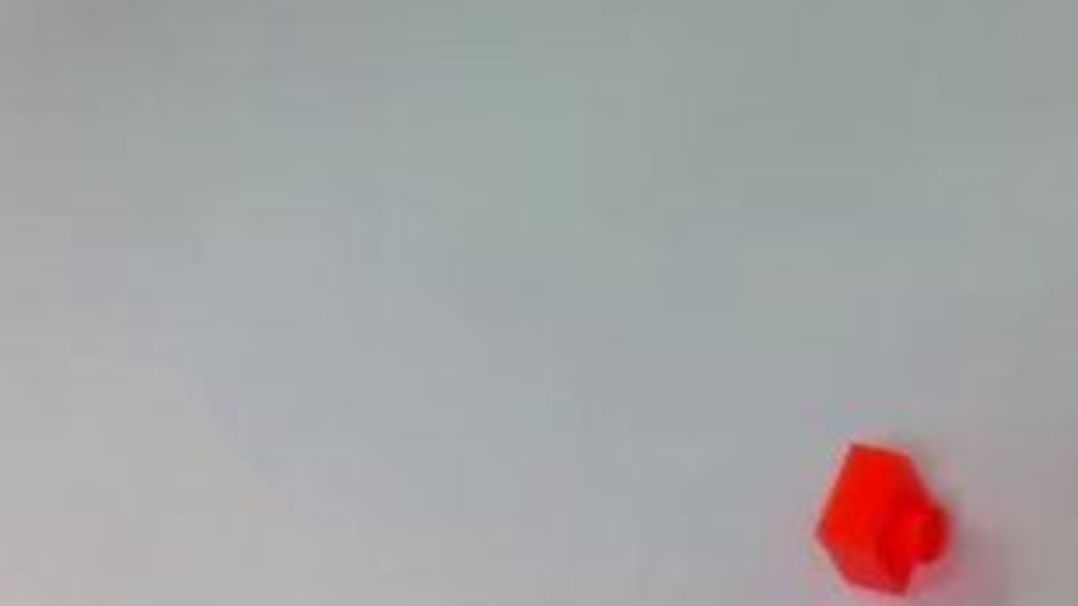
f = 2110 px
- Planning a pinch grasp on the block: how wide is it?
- 0.02 metres
